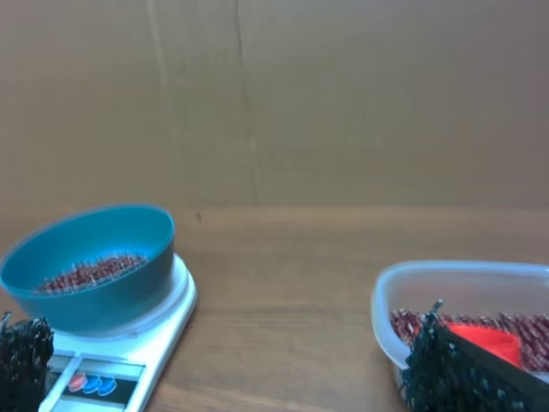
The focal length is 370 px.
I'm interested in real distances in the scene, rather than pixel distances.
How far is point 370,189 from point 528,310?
0.306m

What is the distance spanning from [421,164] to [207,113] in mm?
336

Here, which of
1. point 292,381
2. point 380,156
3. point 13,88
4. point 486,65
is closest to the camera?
point 292,381

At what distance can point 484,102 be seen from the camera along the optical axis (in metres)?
0.520

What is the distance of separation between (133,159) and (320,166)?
33.7cm

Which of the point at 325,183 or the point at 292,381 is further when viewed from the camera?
the point at 325,183

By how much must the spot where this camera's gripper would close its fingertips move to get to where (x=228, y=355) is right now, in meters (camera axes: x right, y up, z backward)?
(-0.033, -0.106, -0.251)

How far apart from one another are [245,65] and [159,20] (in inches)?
5.89

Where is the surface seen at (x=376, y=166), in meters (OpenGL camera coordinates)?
(0.153, 0.060, -0.583)

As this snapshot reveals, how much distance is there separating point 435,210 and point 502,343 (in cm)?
31.6

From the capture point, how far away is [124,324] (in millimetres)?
327

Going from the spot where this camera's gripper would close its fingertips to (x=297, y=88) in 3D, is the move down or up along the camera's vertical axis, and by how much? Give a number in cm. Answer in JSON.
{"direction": "up", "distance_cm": 20.8}

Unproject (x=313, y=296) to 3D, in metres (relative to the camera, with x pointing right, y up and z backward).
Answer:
(0.042, -0.100, -0.415)

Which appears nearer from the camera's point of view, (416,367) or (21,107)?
(416,367)

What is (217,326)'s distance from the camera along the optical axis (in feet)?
1.246

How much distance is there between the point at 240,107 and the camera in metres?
0.581

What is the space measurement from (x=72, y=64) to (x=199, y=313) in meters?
0.489

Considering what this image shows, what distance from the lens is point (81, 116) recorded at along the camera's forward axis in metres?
0.640

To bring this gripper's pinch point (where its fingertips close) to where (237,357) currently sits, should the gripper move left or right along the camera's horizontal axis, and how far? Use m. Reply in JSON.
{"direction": "left", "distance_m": 0.025}

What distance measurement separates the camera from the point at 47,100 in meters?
0.639

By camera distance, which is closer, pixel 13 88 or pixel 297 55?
pixel 297 55

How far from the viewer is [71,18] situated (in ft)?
1.864

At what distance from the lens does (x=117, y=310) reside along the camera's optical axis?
0.309 metres

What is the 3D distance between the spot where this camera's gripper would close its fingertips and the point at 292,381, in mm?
250

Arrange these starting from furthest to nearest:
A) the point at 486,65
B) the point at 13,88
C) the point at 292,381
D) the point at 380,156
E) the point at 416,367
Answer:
the point at 13,88, the point at 380,156, the point at 486,65, the point at 292,381, the point at 416,367

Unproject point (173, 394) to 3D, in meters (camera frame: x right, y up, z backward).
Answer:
(-0.086, -0.161, -0.308)

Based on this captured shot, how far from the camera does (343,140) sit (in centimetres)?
57.5
